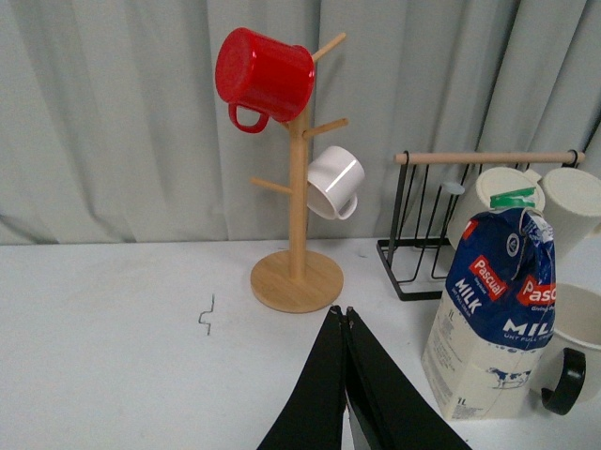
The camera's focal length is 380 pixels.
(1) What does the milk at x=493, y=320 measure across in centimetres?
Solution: 9 cm
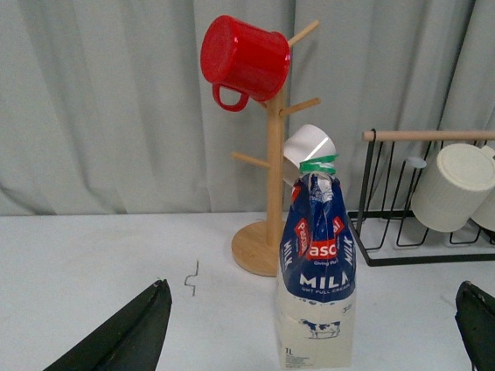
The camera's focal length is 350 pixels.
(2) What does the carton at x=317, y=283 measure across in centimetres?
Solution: 7 cm
